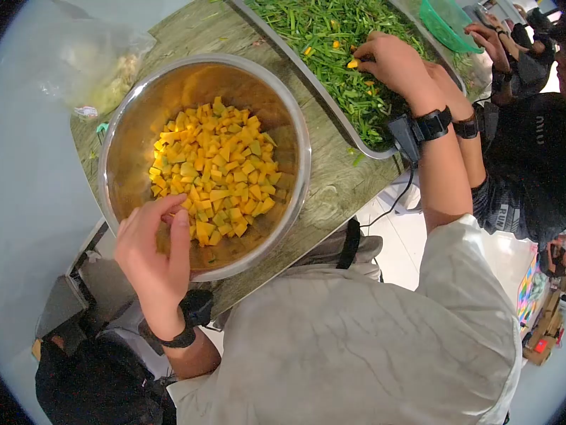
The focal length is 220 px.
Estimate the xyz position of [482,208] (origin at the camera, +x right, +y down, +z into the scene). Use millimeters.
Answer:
(410, -5, 308)

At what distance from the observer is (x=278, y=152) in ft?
1.04

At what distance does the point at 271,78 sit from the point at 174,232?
19.7 cm

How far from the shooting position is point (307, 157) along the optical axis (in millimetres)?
227

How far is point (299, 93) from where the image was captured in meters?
0.33

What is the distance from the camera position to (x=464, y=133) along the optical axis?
0.821 feet

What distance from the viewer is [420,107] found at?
0.733ft

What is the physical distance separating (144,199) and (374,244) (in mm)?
439

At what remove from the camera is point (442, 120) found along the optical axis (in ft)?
0.69

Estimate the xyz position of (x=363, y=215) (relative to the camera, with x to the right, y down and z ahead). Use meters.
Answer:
(0.436, 0.020, 1.135)

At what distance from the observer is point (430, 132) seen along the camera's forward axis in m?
0.23

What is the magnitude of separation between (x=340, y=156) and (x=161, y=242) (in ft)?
0.94

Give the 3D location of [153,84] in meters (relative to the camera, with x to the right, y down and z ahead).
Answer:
(-0.243, -0.235, 0.300)

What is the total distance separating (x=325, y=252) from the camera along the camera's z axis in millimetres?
426

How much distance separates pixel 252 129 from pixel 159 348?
38.7 cm

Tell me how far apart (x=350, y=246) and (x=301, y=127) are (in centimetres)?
27.7

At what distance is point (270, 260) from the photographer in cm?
34.7
